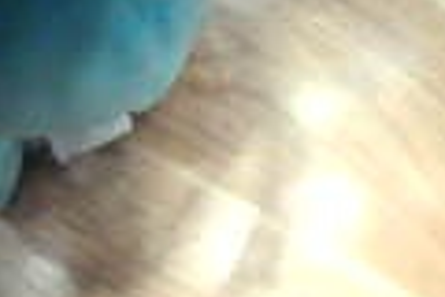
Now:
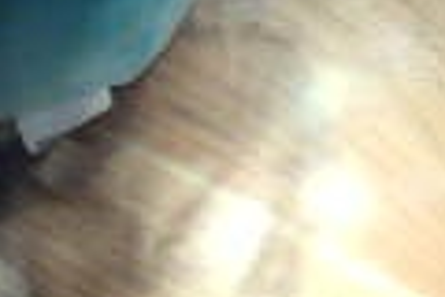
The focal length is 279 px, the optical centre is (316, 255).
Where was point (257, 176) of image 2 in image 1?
[253, 179]
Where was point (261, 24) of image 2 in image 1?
[255, 46]
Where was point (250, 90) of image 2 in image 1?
[244, 104]
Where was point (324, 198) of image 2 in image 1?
[311, 199]
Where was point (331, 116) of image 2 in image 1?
[318, 128]
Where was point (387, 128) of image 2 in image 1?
[367, 137]
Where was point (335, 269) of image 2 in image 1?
[321, 261]
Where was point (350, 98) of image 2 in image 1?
[334, 112]
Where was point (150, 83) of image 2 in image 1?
[161, 97]
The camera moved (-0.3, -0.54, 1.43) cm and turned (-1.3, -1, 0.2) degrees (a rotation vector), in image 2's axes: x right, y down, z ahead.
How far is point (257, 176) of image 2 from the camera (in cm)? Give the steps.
Same point in image 1: (253, 179)
Lens distortion: small
Corrected for the turn = (253, 179) rotated by (1.3, 1, -0.2) degrees = (257, 173)
Parallax in y = 173 - 176 = -3 px, too small to triangulate
Depth ≈ 9.2 cm
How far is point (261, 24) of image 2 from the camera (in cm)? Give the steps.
Same point in image 1: (255, 46)
Lens distortion: too large to triangulate
Depth ≈ 7.8 cm
